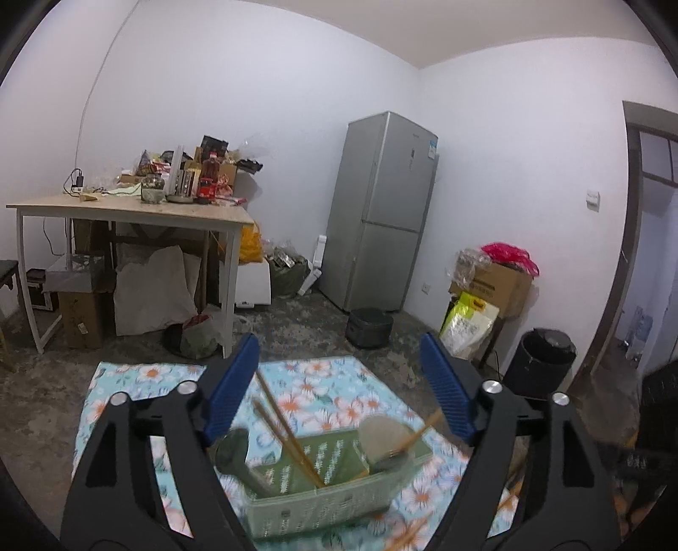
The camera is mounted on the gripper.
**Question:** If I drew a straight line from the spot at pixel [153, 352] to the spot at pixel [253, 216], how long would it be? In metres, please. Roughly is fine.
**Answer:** Approximately 1.4m.

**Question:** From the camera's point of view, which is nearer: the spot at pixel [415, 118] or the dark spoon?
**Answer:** The dark spoon is closest.

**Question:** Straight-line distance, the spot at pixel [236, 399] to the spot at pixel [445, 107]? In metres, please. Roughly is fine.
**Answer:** Looks like 2.8m.

